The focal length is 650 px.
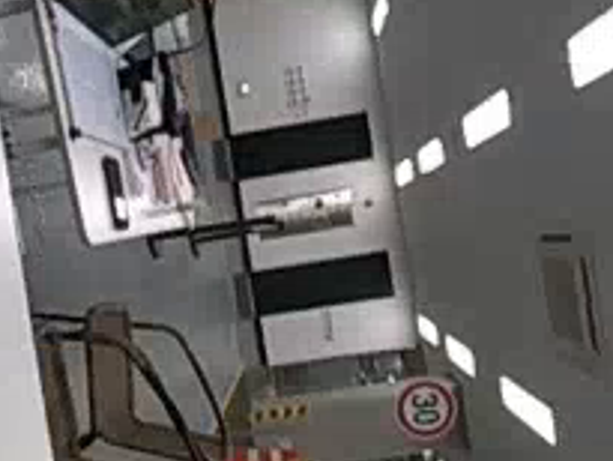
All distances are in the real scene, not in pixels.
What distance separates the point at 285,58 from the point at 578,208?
600.9cm

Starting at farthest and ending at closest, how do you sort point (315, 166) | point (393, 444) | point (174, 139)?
1. point (315, 166)
2. point (393, 444)
3. point (174, 139)

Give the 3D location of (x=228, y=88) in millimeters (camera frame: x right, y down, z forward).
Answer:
(-1091, -1945, 9043)

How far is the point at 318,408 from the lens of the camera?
26.379 ft

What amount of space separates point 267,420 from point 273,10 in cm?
551.5

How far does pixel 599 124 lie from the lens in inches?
140.44

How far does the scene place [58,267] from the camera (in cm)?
300.4

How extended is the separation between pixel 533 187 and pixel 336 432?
15.103 ft

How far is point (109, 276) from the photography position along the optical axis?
3756 mm

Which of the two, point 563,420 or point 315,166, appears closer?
point 563,420

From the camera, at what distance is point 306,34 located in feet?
30.061

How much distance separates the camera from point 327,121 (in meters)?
9.221

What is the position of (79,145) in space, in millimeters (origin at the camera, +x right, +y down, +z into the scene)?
(-428, -160, 1203)

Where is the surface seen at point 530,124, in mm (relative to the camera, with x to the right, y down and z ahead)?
(1484, -701, 4510)

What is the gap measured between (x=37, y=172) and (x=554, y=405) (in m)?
3.876

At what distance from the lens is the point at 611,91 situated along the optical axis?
3385 millimetres

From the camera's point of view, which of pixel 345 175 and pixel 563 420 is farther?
pixel 345 175

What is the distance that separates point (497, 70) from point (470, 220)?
1647 mm

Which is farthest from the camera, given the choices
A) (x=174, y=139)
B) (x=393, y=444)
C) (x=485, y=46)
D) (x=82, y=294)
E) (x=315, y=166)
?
(x=315, y=166)

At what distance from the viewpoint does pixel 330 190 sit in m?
9.267

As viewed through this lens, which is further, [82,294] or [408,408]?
[408,408]

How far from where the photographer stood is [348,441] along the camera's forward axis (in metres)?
8.038

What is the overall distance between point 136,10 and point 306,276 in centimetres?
802.9
